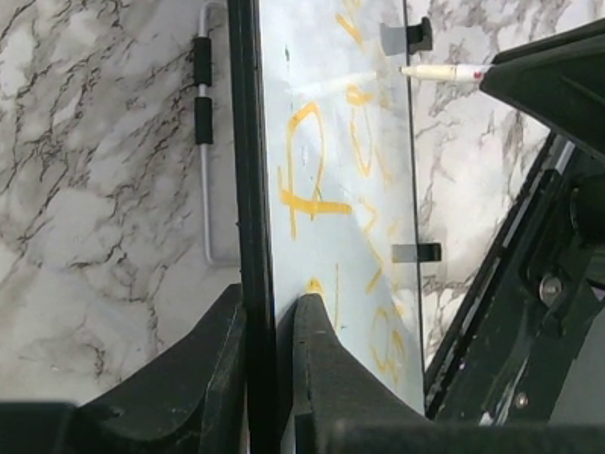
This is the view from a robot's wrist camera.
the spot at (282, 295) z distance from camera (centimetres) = 13.0
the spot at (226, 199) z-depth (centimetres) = 34.6
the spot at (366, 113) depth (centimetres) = 24.1
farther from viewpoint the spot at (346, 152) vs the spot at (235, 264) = spot at (235, 264)
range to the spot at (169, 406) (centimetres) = 7.8
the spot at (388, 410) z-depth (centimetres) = 7.8
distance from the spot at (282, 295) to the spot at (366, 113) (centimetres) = 13.0
